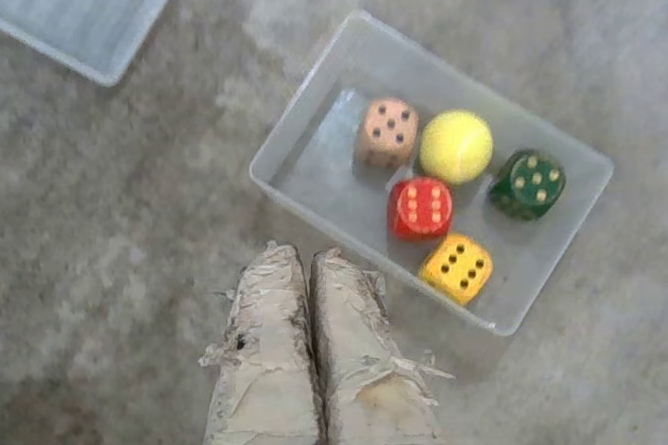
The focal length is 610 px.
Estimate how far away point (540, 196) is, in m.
0.523
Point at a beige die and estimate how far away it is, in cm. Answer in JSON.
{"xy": [385, 131], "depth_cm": 53.5}
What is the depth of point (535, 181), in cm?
52.3
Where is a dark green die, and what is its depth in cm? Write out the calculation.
Pixel: (527, 184)
Opposite edges: (502, 166), (553, 206)
Apparent size = sqrt((553 - 502)**2 + (206 - 166)**2) = 65 px
True size ~ 5.5 cm
Depth = focal length * true size / apparent size = 610 * 5.5 / 65 = 51.6 cm
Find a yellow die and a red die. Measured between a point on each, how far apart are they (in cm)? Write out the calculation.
Yellow die: pixel (456, 266), depth ~ 52.2 cm
Red die: pixel (421, 209), depth ~ 52.9 cm
Difference in the image plane ~ 5.8 cm
Depth difference = 52.9 - 52.2 = 0.7 cm
Distance = sqrt(difference in the image plane**2 + depth difference**2) = sqrt(5.8**2 + 0.7**2) = 5.8 cm
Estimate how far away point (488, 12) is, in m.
0.590
